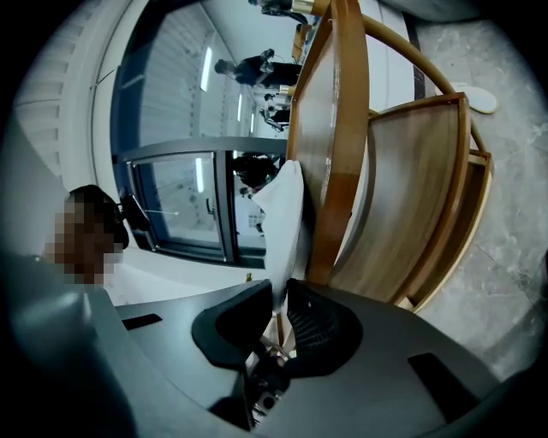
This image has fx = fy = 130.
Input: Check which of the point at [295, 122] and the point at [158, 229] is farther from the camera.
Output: point at [158, 229]
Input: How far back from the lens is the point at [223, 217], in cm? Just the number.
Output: 84.2
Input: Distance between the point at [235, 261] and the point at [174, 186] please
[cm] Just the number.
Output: 76.2
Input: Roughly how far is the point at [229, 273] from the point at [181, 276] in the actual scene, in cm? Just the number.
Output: 39.0
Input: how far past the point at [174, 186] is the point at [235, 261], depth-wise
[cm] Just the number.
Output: 23.7
